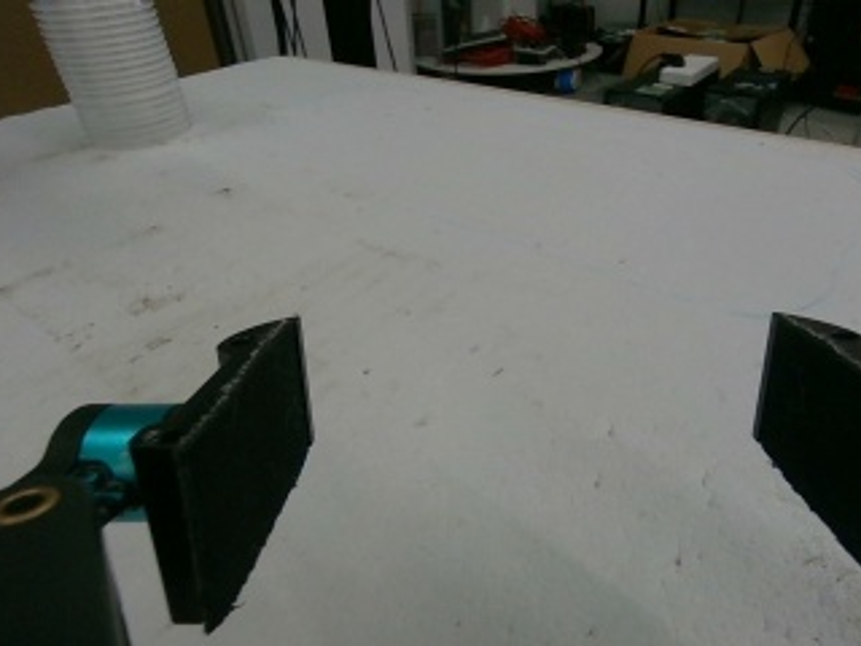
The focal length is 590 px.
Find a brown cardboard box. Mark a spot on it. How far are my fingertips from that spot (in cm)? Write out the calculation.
Where the fingertips would meet: at (515, 367), depth ≈ 11.2 cm
Brown cardboard box: at (749, 47), depth ≈ 140.5 cm
Ahead = object depth - fingertip depth = 140.5 - 11.2 = 129.3 cm
Right of the fingertips ≈ 67.2 cm
Down from the fingertips ≈ -68.0 cm
Total distance = √(ahead² + right² + down²) = √(129.3² + 67.2² + (-68.0)²) = 160.8 cm
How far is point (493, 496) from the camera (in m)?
0.151
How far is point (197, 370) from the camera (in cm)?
19.8
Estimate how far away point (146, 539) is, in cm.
14.2
